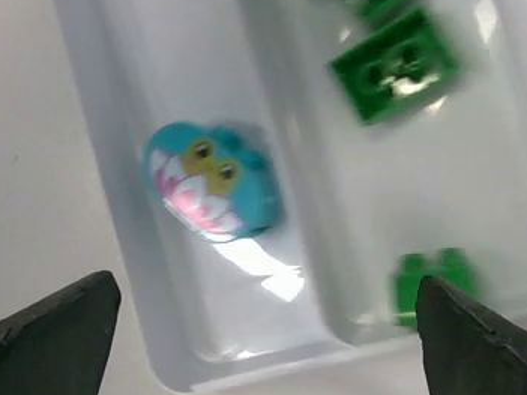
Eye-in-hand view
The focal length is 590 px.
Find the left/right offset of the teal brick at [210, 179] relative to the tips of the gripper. left 2.8 cm
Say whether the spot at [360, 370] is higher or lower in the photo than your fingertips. lower
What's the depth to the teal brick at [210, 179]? 26.3 cm
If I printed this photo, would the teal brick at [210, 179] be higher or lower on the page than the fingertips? higher
